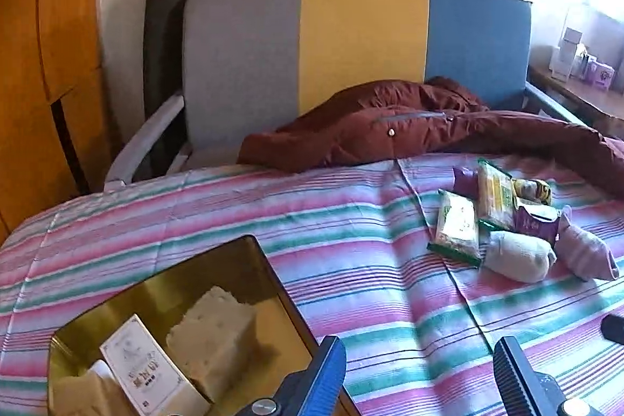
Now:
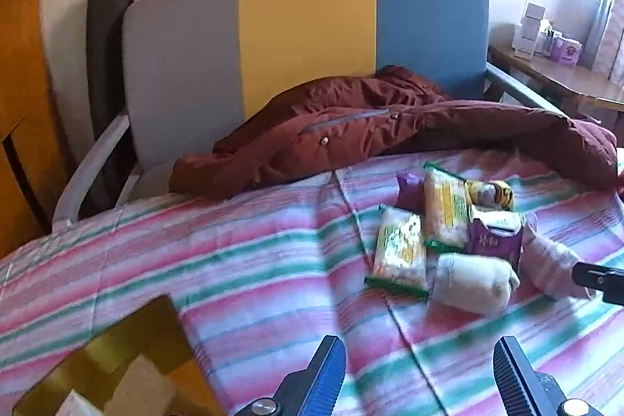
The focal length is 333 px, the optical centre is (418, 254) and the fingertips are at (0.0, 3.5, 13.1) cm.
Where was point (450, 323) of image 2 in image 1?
[498, 286]
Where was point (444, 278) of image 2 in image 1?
[496, 247]
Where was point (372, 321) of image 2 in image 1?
[433, 279]
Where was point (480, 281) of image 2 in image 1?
[525, 252]
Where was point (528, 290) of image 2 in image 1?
[562, 269]
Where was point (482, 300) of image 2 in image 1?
[526, 267]
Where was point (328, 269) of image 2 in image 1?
[393, 237]
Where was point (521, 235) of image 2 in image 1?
[558, 223]
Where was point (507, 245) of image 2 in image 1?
[545, 230]
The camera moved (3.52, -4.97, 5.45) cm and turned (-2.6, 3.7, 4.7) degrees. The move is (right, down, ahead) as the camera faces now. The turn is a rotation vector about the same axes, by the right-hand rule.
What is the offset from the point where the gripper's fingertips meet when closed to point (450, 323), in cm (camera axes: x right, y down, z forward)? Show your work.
Match in image 1: (498, 286)
Lens distortion: small
With the camera's turn undone = (498, 286) rotated by (2.6, -3.7, -4.7) degrees = (477, 265)
Shift in y = 265 − 323 = -58 px
Pixels from centre = 265 − 254 = 11 px
Depth = (focal length × move down − pixels from centre × move ahead) ÷ shift = (333 × (-4.97) − 11 × 5.45) ÷ (-58) = (-1655.01 − 59.95) ÷ (-58) = -1714.96 ÷ (-58) = 29.6 cm
Right of the camera ≈ 2.9 cm
Down from the camera ≈ 6.3 cm
Offset = (right, down, depth) − fingertips = (2.9, 6.3, 29.6) − (0.0, 3.5, 13.1) = (2.9, 2.8, 16.5) cm
Is that point where the fingertips would close? no
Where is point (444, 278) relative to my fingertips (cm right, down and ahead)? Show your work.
Match in image 1: (496, 247)
Lens distortion: small
With the camera's turn undone = (496, 247) rotated by (2.6, -3.7, -4.7) degrees = (472, 227)
Shift in y = 227 − 278 = -51 px
Pixels from centre = 227 − 254 = -27 px
Depth = (focal length × move down − pixels from centre × move ahead) ÷ shift = (333 × (-4.97) − (-27) × 5.45) ÷ (-51) = (-1655.01 − (-147.15)) ÷ (-51) = -1507.86 ÷ (-51) = 29.6 cm
Right of the camera = (x − centre x) × depth ÷ focal length = (444 − 418) × 29.6 ÷ 333 = 2.3 cm
Down from the camera = (y − centre y) × depth ÷ focal length = (278 − 254) × 29.6 ÷ 333 = 2.1 cm
Offset = (right, down, depth) − fingertips = (2.3, 2.1, 29.6) − (0.0, 3.5, 13.1) = (2.3, -1.4, 16.5) cm
Is that point where the fingertips would close? no
